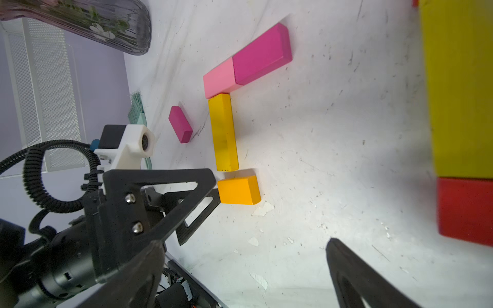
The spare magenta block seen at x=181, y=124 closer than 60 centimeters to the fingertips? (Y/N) Y
